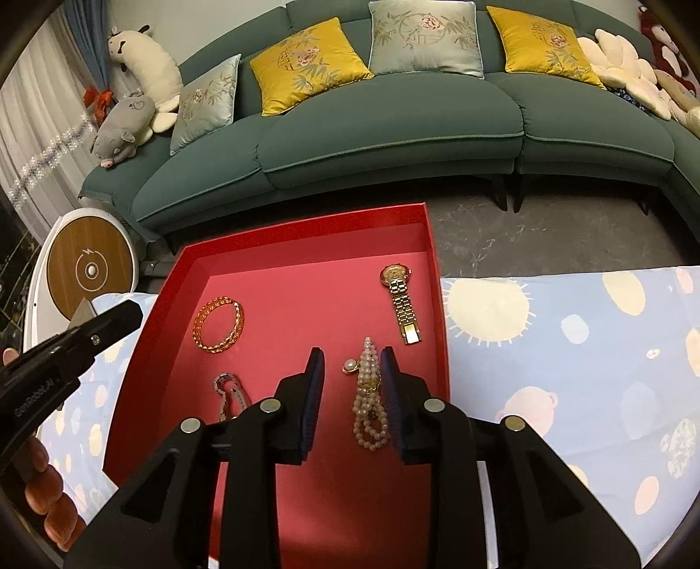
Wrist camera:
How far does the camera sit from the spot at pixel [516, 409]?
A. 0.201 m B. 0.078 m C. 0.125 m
C. 0.125 m
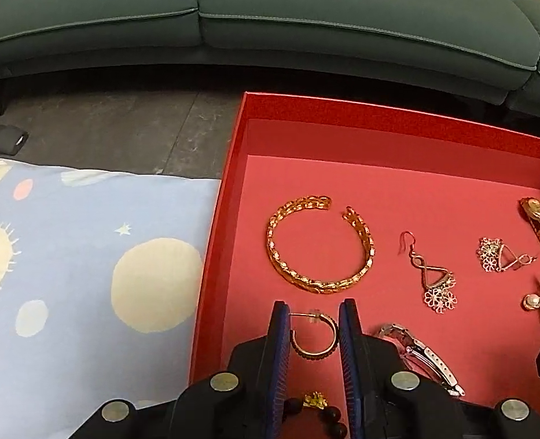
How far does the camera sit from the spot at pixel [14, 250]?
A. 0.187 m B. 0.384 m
A. 0.187 m
